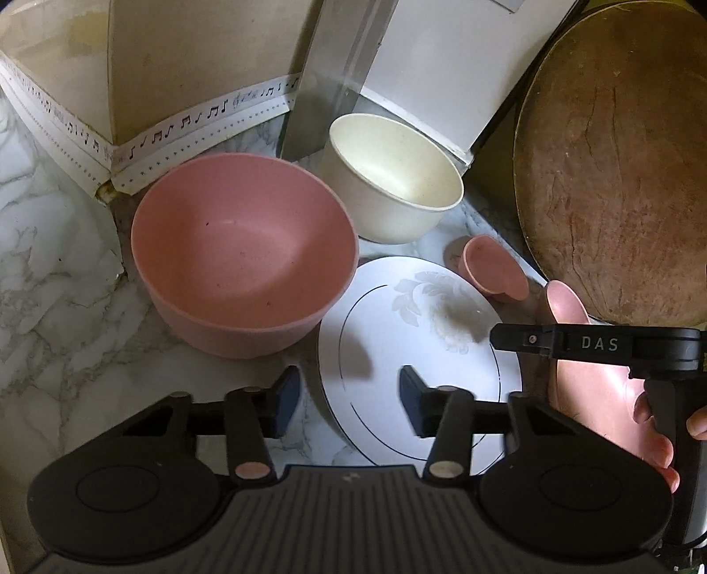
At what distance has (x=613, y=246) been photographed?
0.252 m

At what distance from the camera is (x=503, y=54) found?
19.8cm

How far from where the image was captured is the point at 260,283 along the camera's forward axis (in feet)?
0.649

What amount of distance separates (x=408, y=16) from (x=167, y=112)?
0.220 metres

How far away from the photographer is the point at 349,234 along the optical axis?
171 mm

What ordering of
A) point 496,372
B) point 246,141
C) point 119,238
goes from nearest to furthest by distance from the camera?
1. point 119,238
2. point 246,141
3. point 496,372

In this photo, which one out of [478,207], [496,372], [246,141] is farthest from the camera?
[478,207]

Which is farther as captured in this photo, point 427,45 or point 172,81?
point 427,45

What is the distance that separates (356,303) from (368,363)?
0.041 meters

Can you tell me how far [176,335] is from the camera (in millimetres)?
164

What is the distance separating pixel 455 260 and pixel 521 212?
0.286ft

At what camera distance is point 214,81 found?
15.3 centimetres

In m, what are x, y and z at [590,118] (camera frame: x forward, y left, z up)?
(0.184, -0.193, 0.141)

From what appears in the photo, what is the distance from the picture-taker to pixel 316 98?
0.741 feet

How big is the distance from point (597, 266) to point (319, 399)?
31.0cm

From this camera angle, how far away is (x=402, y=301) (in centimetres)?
23.4

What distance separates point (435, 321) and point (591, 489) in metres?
0.195

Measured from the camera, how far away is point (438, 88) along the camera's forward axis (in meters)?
0.249

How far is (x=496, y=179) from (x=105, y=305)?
1.272ft

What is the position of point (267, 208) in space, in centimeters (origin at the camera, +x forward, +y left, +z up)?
(20.0, 5.2, 5.4)

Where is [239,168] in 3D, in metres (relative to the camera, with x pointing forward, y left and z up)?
(0.175, 0.064, 0.072)

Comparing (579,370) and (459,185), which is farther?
(579,370)

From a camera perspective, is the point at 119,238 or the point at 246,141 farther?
the point at 246,141
